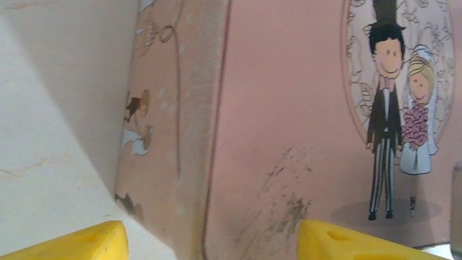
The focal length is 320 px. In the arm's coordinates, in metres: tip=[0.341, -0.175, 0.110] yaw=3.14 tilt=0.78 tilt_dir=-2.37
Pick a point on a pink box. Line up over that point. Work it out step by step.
Pink box: pixel (297, 93)
Where the gripper would land: (204, 231)
Error right in the image ≈ 0.040 m
Error up in the image ≈ 0.044 m
Image right, in the arm's axes = (cos(yaw), sin(yaw)) = (cos(3.14), sin(3.14)) = (-1.000, 0.002)
Image up, in the arm's axes = (-sin(yaw), cos(yaw)) = (-0.002, -1.000)
Move = error right × image right + error up × image up = 0.040 × (-1.000, 0.002) + 0.044 × (-0.002, -1.000) = (-0.040, -0.044) m
Target = tip + move = (0.341, -0.175) + (-0.040, -0.044) = (0.301, -0.219) m
Length of the move = √((-0.040)² + (-0.044)²) = 0.059 m
Already lined up (within 0.02 m)? 0.059 ≥ 0.02, so no
